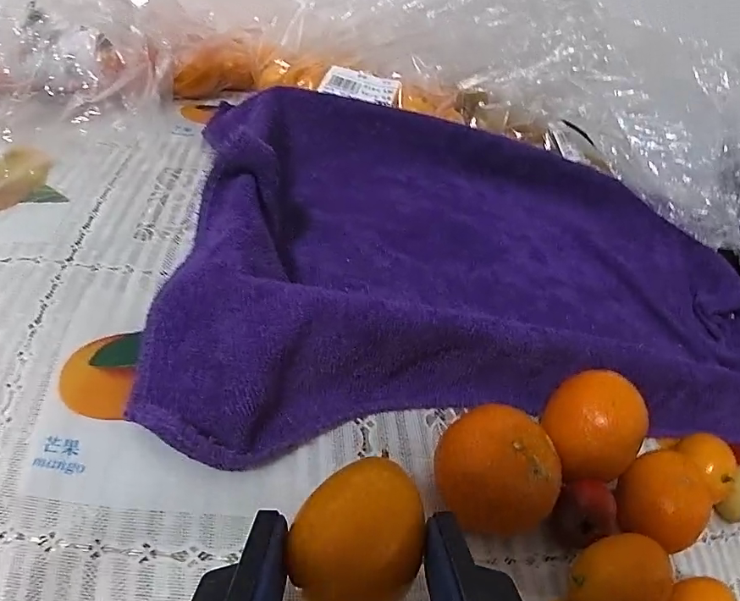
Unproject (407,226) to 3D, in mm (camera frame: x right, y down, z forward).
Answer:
(20, -39, 274)

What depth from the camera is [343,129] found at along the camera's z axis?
318mm

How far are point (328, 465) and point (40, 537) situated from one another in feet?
0.299

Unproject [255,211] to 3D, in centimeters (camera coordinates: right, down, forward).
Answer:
(-4.3, -3.5, 19.6)

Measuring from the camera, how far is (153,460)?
0.458 feet

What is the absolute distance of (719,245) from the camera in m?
0.335

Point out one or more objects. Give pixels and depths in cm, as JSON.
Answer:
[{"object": "purple towel", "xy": [432, 264], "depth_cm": 25.3}]

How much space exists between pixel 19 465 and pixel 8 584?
3.8 cm

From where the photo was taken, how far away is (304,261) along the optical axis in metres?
0.228

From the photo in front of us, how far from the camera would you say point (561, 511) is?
0.151m

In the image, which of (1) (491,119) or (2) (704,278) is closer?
(2) (704,278)

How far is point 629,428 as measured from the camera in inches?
6.34

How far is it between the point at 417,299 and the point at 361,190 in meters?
0.094

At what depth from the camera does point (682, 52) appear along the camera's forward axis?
0.311 meters

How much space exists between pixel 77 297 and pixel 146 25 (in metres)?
0.225

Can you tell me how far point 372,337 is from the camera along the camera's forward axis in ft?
0.538

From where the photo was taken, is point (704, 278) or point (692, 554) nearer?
point (692, 554)

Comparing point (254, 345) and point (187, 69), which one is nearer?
point (254, 345)
